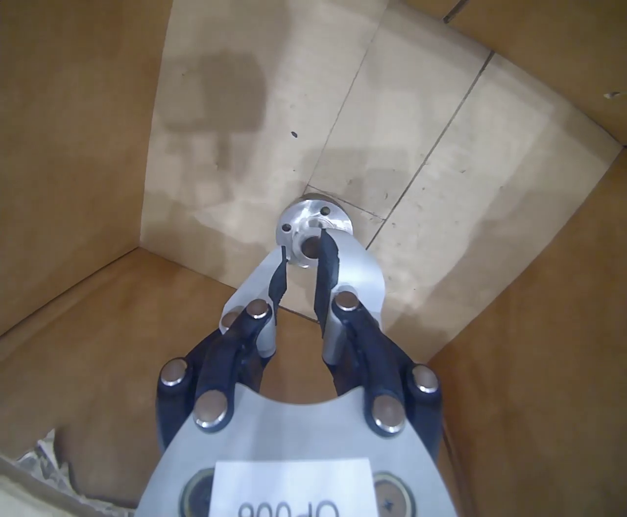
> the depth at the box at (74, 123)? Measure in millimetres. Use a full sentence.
The distance between the lens and the box at (74, 123) is 105 millimetres.
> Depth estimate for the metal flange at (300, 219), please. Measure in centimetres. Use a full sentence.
Relative to the camera, the metal flange at (300, 219) sits at a depth of 15.9 centimetres.
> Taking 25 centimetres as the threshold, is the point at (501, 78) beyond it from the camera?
no
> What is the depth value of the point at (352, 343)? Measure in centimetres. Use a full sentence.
Looking through the camera, the point at (352, 343) is about 7.8 centimetres away.
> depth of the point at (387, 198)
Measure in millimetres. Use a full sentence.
In this image, the depth of the point at (387, 198) is roughly 161 millimetres.
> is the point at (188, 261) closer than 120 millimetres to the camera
no
